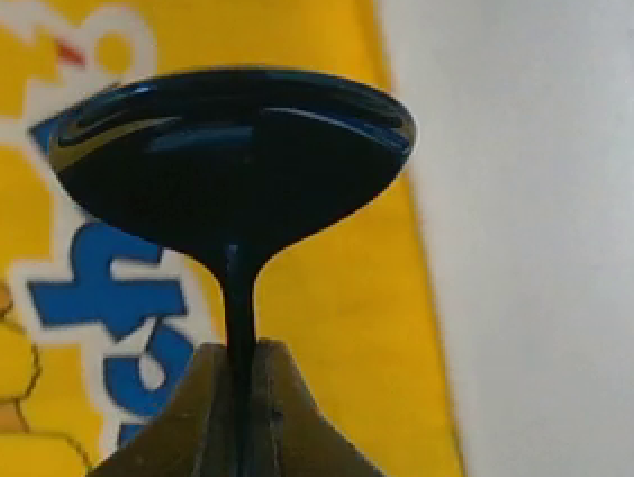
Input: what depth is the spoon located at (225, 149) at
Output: 4.5 inches
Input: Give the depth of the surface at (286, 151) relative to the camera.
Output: 4.5 inches
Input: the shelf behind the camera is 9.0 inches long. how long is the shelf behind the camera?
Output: it's 9.0 inches long.
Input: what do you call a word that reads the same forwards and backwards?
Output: it's called a palindrome.
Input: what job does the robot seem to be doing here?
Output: holding or moving a spoon
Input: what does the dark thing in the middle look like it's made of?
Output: it looks like smooth, glossy plastic or maybe coated metal.
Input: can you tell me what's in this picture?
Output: a dark, shiny spoon is held up in front of a yellow surface with blue and white lettering, with a plain grey area on the right.
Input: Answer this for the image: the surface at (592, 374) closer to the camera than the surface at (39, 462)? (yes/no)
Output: Yes
